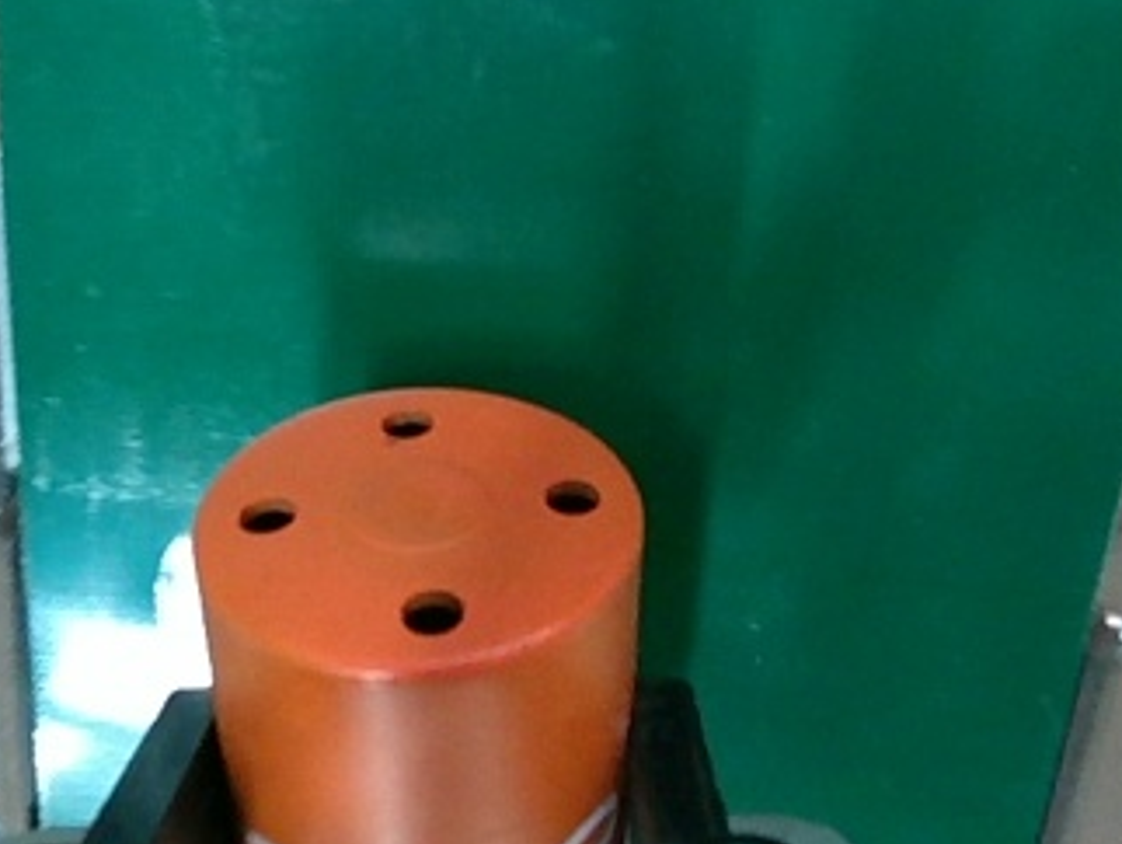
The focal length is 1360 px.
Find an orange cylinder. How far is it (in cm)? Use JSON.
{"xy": [416, 559], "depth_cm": 12.9}
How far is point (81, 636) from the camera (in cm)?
19.4
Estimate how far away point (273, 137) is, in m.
0.169
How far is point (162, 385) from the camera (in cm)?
18.0
